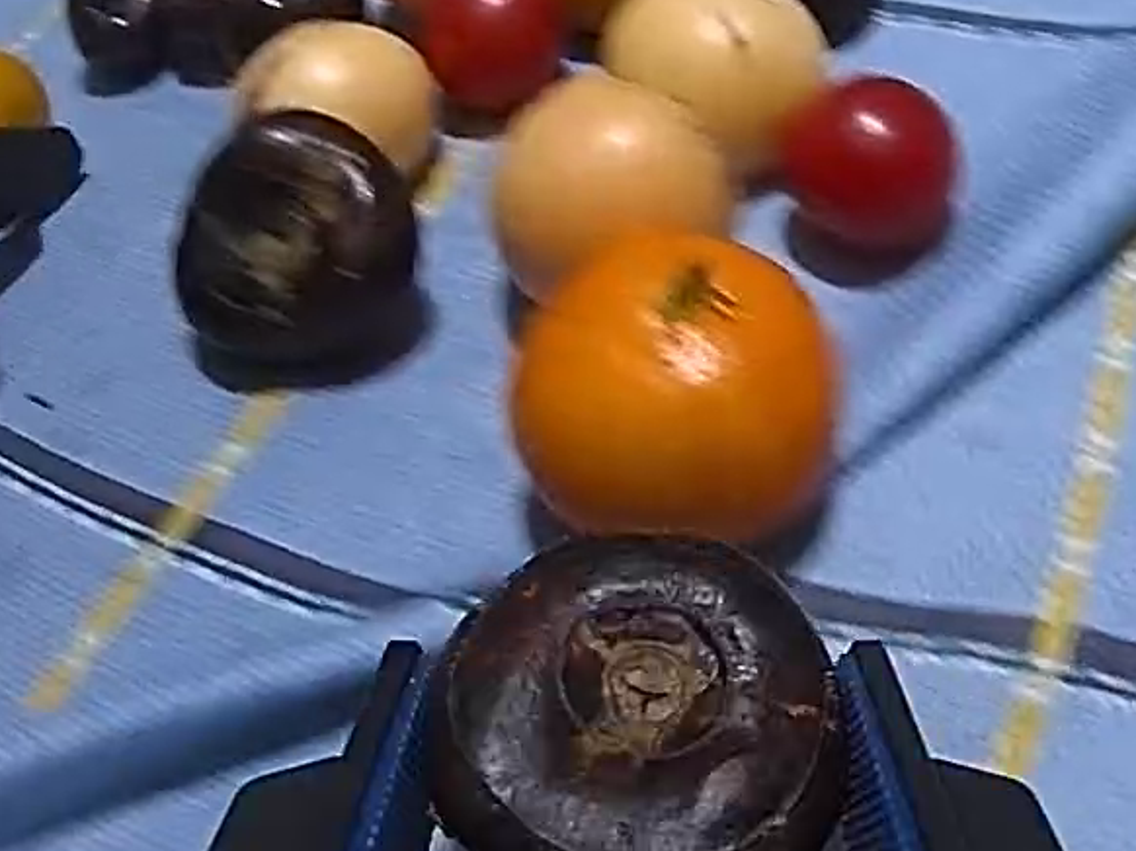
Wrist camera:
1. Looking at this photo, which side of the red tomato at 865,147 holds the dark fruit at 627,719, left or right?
Left.
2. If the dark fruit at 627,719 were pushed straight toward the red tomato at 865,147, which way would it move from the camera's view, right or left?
Right.
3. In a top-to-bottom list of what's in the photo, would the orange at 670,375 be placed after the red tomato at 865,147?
Yes.
